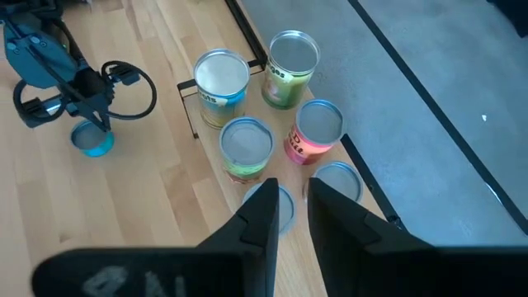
Looking through the camera, the teal can near <92, 140> is about 498 millimetres away.
Looking through the camera, the small can near <318, 128> is about 337 millimetres away.
At its longest, the small can near <318, 128> measures roughly 96 millimetres.
Edge to edge, the small can near <318, 128> spans 59 millimetres.
